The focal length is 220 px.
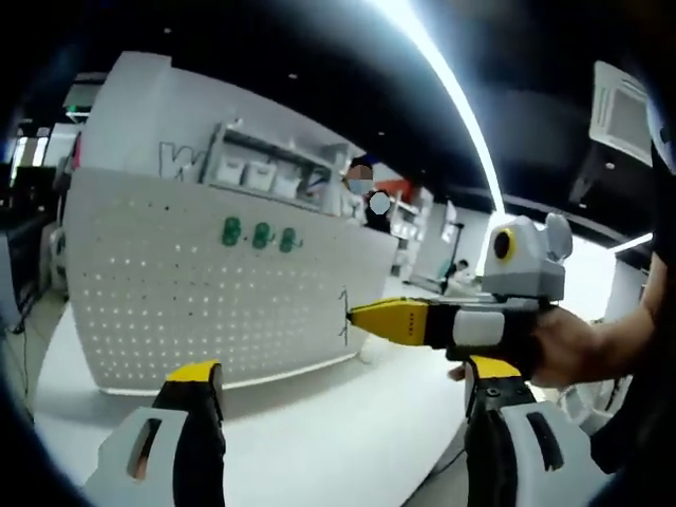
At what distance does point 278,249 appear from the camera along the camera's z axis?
0.368 metres

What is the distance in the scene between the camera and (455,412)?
424 mm

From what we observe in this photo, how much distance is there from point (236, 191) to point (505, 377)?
234.4 cm

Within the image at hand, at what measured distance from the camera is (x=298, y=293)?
0.425 m

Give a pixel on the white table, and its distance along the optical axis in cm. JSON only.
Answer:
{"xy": [349, 444], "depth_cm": 30.9}

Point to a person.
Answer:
[365,196]

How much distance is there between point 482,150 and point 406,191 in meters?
2.339

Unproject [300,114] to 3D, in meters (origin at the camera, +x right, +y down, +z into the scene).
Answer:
(-0.589, -2.089, 2.752)

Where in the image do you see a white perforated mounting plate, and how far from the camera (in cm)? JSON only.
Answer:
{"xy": [211, 296], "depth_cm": 30.5}

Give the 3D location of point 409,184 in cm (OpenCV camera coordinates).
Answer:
(149.9, -163.1, 460.9)

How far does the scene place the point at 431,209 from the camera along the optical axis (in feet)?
17.528

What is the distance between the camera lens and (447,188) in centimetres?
455.9

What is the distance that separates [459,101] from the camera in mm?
1596

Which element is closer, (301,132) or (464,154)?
(301,132)

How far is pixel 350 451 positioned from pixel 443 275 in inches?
90.26

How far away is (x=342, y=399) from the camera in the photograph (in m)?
0.434

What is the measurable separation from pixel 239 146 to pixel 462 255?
16.610 ft

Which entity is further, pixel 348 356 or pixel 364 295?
pixel 348 356

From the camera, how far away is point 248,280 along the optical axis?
345 mm

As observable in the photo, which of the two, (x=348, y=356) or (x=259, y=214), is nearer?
(x=259, y=214)
